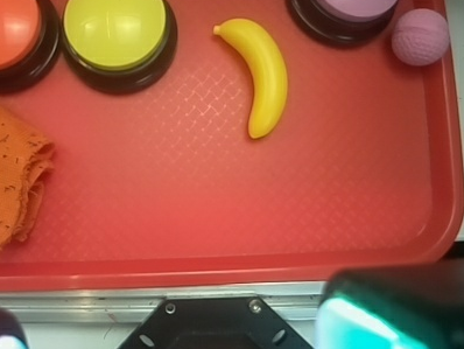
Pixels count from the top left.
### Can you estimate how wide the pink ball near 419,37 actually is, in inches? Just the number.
1.5

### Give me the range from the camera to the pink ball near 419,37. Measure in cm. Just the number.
26.1

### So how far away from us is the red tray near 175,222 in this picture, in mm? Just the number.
285

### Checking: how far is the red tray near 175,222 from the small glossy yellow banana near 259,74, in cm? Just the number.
12.2

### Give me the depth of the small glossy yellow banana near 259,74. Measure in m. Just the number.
0.270

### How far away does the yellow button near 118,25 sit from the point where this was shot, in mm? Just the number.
252

